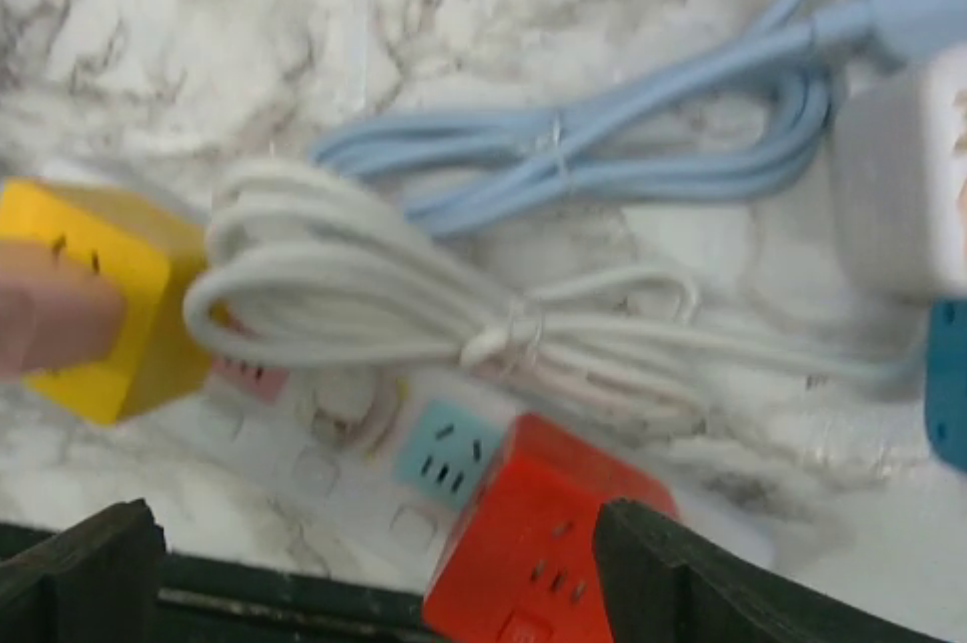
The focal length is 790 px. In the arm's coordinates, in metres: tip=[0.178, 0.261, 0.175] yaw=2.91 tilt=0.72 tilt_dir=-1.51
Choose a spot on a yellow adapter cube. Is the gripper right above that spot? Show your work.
Yellow adapter cube: pixel (112, 230)
Going straight down, the gripper lands at: (483, 404)
Gap right in the image ≈ -0.097 m
Gap up in the image ≈ 0.059 m
Image right, in the arm's axes = (cos(yaw), sin(yaw)) = (cos(2.91), sin(2.91)) = (-0.973, 0.230)
Image up, in the arm's axes = (-sin(yaw), cos(yaw)) = (-0.230, -0.973)
Move = gap right · image right + gap up · image up = -0.097 · (-0.973, 0.230) + 0.059 · (-0.230, -0.973) = (0.081, -0.080) m
Goal = tip + move = (0.178, 0.261) + (0.081, -0.080) = (0.259, 0.181) m
Length of the move = √(0.081² + (-0.080)²) = 0.114 m
Lined up (within 0.02 m)? 0.114 ≥ 0.02, so no
